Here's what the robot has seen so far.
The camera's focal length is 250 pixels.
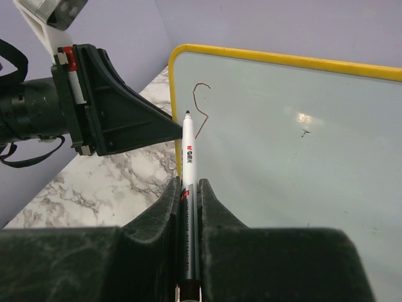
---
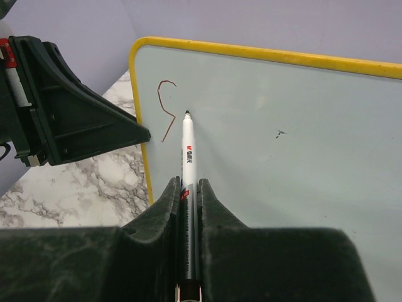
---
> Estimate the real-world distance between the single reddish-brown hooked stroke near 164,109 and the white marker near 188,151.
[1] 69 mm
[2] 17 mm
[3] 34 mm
1
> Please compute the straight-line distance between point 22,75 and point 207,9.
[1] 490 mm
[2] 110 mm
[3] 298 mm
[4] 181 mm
1
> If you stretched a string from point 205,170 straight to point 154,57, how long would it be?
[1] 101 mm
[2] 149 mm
1
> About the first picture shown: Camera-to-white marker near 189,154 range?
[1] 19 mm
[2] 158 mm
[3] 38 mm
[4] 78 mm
2
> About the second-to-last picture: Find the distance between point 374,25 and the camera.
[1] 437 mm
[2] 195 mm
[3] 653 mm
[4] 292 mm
1
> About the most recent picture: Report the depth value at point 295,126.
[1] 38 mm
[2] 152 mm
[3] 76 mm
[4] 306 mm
2
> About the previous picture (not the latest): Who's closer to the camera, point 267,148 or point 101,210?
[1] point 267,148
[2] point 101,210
1
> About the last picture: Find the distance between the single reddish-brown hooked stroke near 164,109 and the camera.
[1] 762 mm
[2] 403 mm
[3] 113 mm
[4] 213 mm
4
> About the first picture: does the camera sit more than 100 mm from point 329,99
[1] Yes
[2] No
1
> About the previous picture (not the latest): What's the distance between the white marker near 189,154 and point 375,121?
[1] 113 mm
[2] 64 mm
1
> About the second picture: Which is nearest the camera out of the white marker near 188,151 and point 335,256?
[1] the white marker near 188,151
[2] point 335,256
2
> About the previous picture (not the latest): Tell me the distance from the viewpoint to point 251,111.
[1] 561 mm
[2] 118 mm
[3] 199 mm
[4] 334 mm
3
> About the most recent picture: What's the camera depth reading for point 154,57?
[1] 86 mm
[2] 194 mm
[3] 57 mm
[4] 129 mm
2
